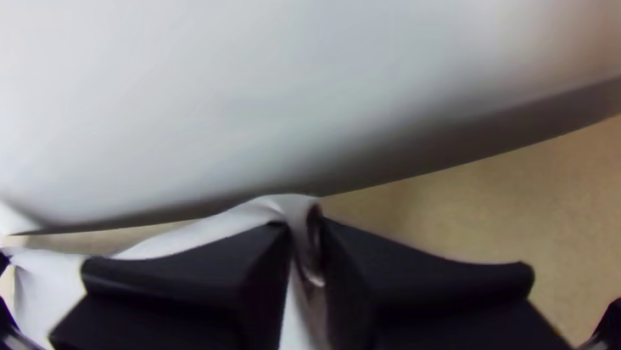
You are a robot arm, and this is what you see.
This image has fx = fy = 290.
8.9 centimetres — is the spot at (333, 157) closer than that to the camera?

no

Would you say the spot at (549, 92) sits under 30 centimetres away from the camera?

yes

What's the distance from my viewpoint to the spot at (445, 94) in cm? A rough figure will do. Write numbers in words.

sixteen centimetres

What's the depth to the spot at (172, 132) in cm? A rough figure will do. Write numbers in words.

seventeen centimetres

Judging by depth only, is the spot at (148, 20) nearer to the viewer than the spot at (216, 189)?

yes

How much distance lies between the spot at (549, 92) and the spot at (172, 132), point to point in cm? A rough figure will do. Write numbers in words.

twenty-six centimetres

